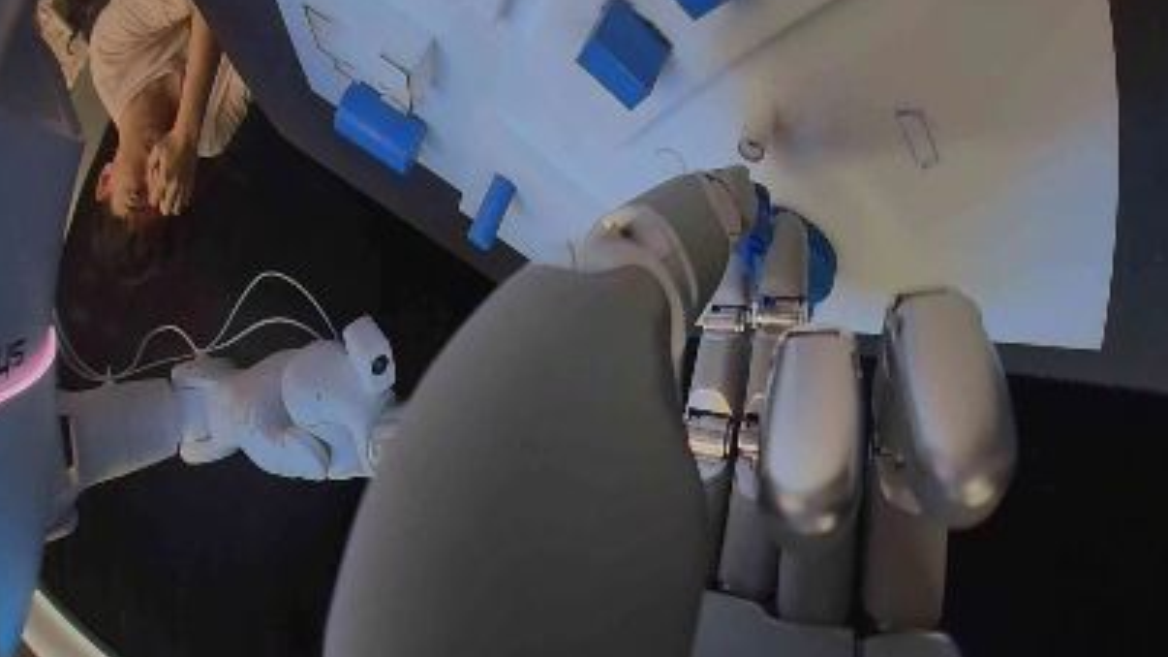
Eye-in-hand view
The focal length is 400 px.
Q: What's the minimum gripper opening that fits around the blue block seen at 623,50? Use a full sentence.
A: The breadth of the blue block seen at 623,50 is about 2.0 cm.
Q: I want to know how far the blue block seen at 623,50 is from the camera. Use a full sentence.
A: Measured from the camera, the blue block seen at 623,50 is 9.6 cm away.
